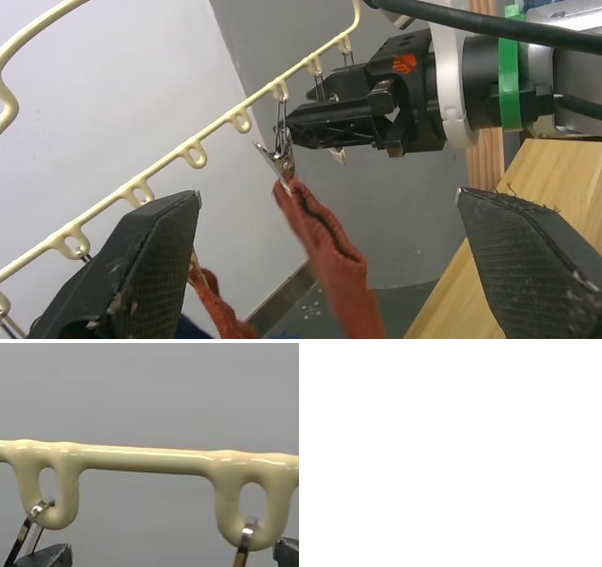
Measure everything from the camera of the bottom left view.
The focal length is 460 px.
From where this photo was taken, how far away is pixel (32, 481)? Report lengths in millimetres. A rough figure will do.
124
From where this photo was taken, how far away is pixel (20, 459)? Report lengths in millimetres. A rough figure will do.
117
From where this photo was taken, how far away is pixel (152, 456)? Report lengths in millimetres. A rough figure will do.
115
From where this photo was taken, how far away is pixel (238, 483)? Report lengths in millimetres. A rough figure will do.
106
From where this photo was taken, how far away is pixel (211, 468)? Report lengths in millimetres. A rough figure will do.
109
